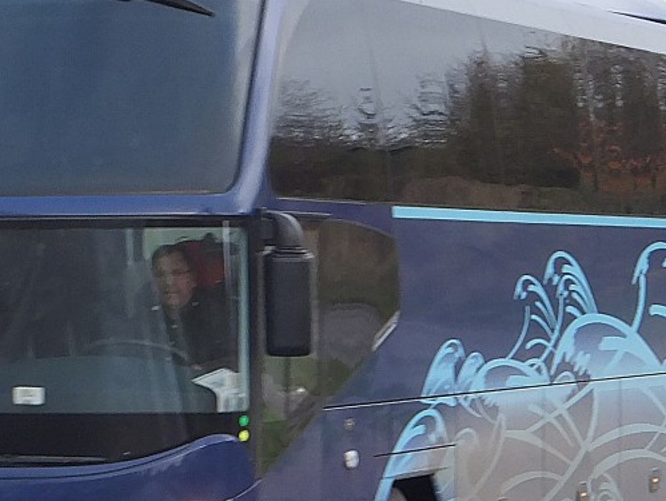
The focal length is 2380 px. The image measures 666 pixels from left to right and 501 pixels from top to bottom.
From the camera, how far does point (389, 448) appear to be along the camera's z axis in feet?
32.5

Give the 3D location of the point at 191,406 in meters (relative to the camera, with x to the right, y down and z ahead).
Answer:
(-0.51, 0.57, 8.63)

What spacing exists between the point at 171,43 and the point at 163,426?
148 cm

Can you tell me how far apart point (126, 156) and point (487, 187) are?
109 inches

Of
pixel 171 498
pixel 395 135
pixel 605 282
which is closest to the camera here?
pixel 171 498

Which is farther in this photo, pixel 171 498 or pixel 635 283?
pixel 635 283

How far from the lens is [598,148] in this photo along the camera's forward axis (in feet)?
41.3

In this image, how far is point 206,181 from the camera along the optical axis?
8728 millimetres

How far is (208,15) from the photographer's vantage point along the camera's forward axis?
9102 mm

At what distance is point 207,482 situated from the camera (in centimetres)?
863

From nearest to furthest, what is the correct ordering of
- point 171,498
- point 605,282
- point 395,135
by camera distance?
point 171,498, point 395,135, point 605,282

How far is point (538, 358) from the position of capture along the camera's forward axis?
11.6m

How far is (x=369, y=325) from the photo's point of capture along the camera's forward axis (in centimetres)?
976

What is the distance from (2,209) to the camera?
342 inches

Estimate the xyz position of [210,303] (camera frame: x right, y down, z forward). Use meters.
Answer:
(-0.45, 0.19, 8.65)

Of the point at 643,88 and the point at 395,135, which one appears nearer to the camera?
the point at 395,135

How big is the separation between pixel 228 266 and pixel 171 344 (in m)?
0.35

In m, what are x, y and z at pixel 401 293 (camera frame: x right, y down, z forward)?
(0.29, 0.18, 10.10)

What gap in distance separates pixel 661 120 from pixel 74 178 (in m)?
5.65

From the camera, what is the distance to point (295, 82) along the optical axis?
9307mm

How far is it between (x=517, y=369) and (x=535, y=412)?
0.33 metres

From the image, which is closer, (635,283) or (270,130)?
(270,130)

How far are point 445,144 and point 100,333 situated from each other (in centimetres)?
261
